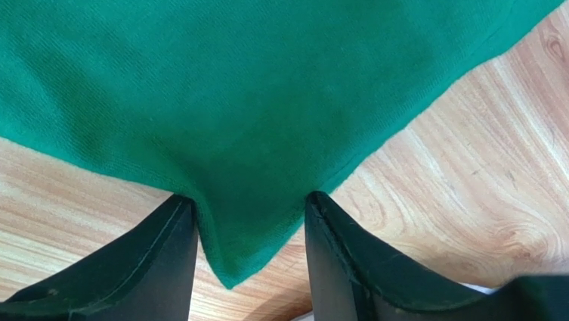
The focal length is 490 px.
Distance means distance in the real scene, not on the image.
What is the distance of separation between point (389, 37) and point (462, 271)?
134 millimetres

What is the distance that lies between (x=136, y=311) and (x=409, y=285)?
0.043 metres

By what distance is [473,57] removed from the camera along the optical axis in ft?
0.469

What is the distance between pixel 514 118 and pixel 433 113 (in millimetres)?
32

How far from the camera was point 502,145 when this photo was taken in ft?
0.576

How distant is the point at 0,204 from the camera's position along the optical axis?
0.433 feet

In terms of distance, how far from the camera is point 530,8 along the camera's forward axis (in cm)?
13.9

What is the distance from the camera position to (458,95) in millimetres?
154

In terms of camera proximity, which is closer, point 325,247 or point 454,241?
point 325,247

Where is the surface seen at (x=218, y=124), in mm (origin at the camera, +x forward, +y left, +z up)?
(132, 18, 10)

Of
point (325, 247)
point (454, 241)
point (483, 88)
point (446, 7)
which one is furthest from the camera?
point (454, 241)

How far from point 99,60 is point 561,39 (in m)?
0.134

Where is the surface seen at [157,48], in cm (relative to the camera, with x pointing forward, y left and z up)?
(11.4, 3.1, 2.7)

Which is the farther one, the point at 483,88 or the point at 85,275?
the point at 483,88

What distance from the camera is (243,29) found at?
0.118 m

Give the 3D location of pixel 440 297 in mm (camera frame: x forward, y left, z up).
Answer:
(71, -22, -19)

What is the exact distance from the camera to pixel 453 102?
0.155 meters

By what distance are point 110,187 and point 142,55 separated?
0.145 feet

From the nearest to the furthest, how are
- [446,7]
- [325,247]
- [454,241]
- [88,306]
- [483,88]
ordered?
[88,306] < [325,247] < [446,7] < [483,88] < [454,241]

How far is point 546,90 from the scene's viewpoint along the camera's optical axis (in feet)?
0.535

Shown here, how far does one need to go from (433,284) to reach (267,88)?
6.9cm

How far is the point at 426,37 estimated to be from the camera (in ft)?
0.431

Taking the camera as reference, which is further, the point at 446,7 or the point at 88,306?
the point at 446,7
